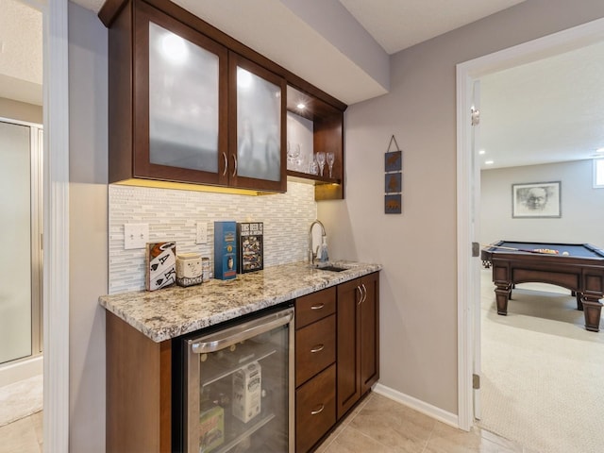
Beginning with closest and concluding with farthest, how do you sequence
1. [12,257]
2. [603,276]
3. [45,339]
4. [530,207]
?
[45,339]
[12,257]
[603,276]
[530,207]

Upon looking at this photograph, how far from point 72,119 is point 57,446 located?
1410 millimetres

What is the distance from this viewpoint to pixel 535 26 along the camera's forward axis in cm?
154

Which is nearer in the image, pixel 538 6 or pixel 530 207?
pixel 538 6

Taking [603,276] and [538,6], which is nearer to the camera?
[538,6]

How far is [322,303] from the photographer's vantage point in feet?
5.16

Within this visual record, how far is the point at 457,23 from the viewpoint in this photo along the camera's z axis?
5.75 feet

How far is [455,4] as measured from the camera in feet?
5.25

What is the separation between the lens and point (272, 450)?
1336mm

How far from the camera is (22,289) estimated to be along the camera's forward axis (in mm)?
2391

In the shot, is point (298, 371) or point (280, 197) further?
point (280, 197)

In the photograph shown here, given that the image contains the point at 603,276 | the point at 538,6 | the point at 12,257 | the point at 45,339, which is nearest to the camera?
the point at 45,339

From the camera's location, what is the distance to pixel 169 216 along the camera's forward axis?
1.54 meters

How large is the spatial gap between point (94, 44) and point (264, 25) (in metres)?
0.80

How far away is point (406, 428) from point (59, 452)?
182cm

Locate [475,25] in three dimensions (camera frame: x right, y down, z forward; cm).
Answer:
(108, -126, 173)

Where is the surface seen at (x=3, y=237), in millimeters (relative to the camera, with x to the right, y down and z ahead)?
(-2476, 90, 2295)

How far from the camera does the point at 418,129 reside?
1968 mm

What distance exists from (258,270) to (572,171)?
777 centimetres

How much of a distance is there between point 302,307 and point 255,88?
1.27m

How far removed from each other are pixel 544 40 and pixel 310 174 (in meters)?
1.54

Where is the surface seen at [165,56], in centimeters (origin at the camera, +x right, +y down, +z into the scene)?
(-61, -76, 124)

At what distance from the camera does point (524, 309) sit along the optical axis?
4.05 meters
